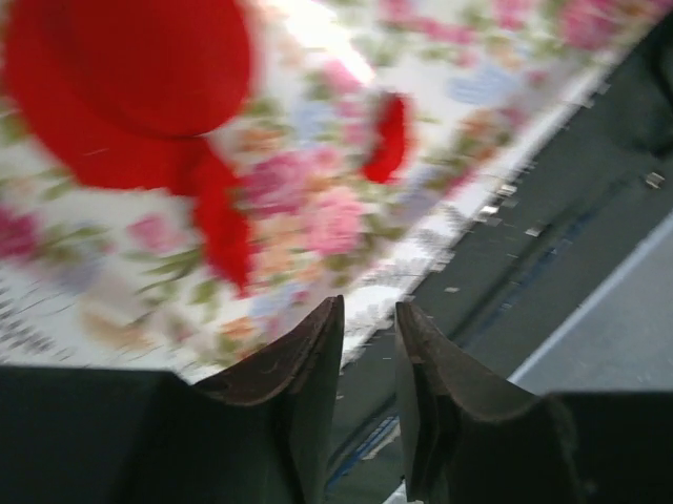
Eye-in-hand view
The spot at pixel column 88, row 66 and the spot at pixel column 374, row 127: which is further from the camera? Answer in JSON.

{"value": "spot at pixel column 374, row 127"}

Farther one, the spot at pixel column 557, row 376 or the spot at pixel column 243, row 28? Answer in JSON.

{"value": "spot at pixel column 557, row 376"}

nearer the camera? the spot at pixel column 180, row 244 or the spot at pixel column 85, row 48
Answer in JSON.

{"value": "spot at pixel column 85, row 48"}

